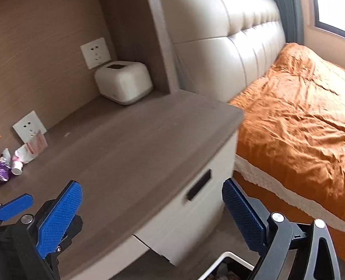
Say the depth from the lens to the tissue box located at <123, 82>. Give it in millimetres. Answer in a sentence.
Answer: From where the picture was taken, the tissue box located at <123, 82> is about 407 millimetres away.
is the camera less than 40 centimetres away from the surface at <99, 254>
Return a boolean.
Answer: True
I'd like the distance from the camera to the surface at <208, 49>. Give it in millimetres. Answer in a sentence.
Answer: The surface at <208, 49> sits 574 millimetres from the camera.
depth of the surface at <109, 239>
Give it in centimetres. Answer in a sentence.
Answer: The estimated depth of the surface at <109, 239> from the camera is 19.8 centimetres.
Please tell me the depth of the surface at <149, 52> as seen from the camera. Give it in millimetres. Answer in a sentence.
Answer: Along the camera's viewing axis, the surface at <149, 52> is 409 millimetres out.
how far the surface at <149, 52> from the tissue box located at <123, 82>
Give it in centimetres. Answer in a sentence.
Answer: The surface at <149, 52> and the tissue box located at <123, 82> are 10.5 centimetres apart.
